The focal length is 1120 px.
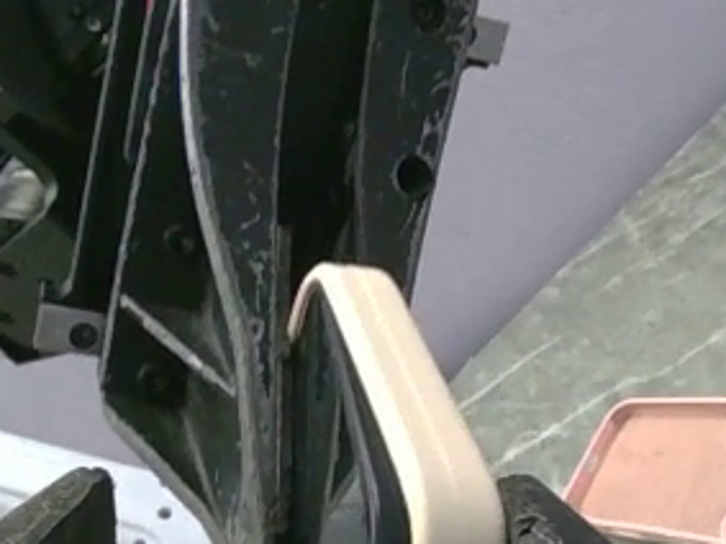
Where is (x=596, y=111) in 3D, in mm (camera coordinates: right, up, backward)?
(154, 105, -747)

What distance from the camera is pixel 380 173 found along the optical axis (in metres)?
0.206

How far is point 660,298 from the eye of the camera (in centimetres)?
64.6

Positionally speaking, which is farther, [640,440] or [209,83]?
[640,440]

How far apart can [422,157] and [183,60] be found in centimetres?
4.7

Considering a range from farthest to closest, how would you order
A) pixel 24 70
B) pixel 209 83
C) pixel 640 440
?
1. pixel 640 440
2. pixel 24 70
3. pixel 209 83

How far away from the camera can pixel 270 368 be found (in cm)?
18.1

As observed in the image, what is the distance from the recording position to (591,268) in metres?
0.729

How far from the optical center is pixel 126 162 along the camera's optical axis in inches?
8.99

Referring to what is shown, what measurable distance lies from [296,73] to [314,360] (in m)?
0.060

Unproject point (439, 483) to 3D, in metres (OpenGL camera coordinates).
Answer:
(0.009, -0.024, -0.126)

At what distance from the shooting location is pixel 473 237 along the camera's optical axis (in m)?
0.771

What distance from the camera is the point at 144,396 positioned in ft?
0.732

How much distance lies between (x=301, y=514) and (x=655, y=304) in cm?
51.0

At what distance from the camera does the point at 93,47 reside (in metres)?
0.285

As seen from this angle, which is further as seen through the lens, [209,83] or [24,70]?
[24,70]

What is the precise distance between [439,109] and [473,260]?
56.8 centimetres

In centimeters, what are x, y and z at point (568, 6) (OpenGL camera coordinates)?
(12.9, 16.7, -72.0)

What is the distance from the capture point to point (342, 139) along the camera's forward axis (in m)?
0.210

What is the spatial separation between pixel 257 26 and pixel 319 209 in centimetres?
3.5

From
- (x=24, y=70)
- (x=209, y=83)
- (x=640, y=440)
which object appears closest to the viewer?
(x=209, y=83)

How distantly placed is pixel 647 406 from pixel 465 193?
0.750 feet
